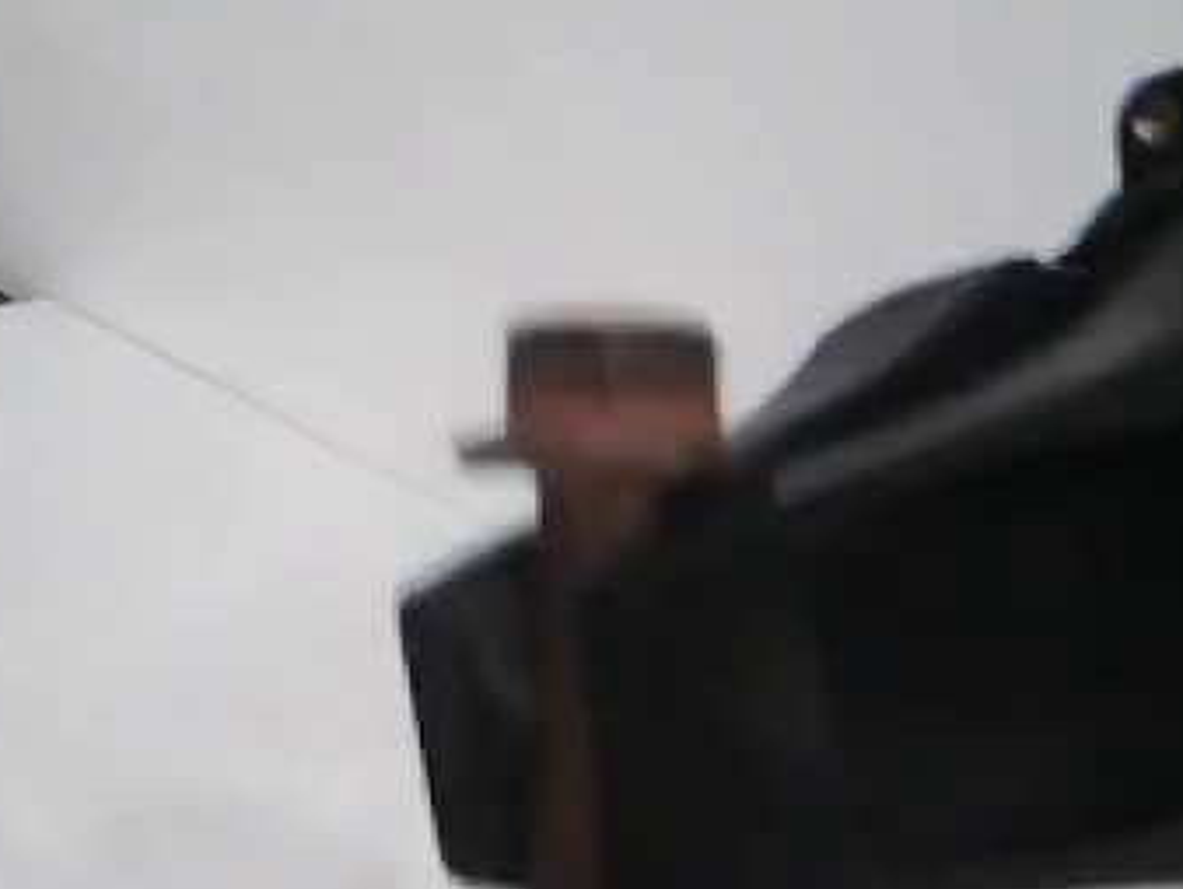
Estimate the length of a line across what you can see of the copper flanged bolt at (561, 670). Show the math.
True size ~ 3.8 cm
Edges: (531, 878), (615, 313)
Size in pixels = sqrt((615 - 531)**2 + (878 - 313)**2) = 571 px
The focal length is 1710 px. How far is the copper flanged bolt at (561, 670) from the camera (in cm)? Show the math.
Distance from the camera = focal length * true size / size in pixels = 1710 * 3.8 / 571 = 11.4 cm
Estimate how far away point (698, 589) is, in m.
0.105
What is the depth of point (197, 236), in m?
0.728
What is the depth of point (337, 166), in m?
0.690
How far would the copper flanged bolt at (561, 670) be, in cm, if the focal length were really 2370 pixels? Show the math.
Distance from the camera = focal length * true size / size in pixels = 2370 * 3.8 / 571 = 15.8 cm
